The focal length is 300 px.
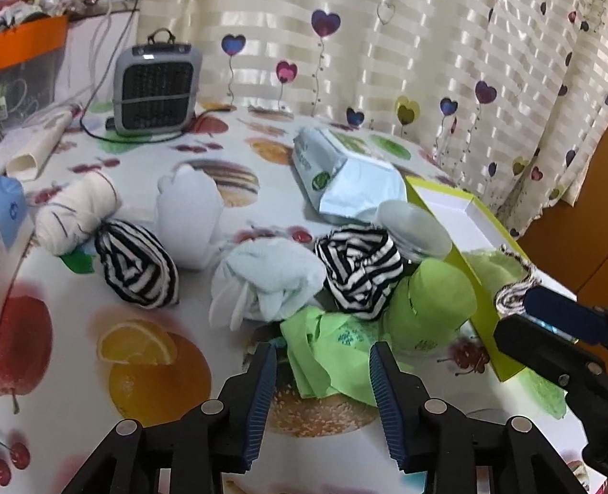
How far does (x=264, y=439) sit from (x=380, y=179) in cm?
24.6

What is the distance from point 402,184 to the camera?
29.5cm

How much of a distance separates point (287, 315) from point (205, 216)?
9.2 centimetres

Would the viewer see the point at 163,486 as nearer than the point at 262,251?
Yes

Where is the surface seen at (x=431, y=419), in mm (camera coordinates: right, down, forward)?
(34, 46, 65)

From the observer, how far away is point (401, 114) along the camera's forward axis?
0.655 metres

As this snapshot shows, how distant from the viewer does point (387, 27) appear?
0.470m

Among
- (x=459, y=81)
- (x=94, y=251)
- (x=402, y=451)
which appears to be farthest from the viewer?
(x=459, y=81)

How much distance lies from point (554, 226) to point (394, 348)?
1011 millimetres

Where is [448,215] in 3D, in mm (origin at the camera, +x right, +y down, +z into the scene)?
(213, -50, 400)

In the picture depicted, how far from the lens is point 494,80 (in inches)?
22.51

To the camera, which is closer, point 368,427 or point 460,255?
point 368,427

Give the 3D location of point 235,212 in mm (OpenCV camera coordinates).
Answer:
(-65, -34, 275)

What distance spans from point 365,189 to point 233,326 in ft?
0.584

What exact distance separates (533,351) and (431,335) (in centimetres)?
9.4

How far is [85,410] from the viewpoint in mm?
115

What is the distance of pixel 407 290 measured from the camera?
194 mm

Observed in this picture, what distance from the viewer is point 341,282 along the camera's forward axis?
19.7cm

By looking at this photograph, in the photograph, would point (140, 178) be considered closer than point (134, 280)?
No

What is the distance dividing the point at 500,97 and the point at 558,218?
1.638 ft

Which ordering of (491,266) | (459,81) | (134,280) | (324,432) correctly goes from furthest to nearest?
1. (459,81)
2. (491,266)
3. (134,280)
4. (324,432)

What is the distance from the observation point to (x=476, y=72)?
1.853 ft

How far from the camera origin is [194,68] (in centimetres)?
31.6
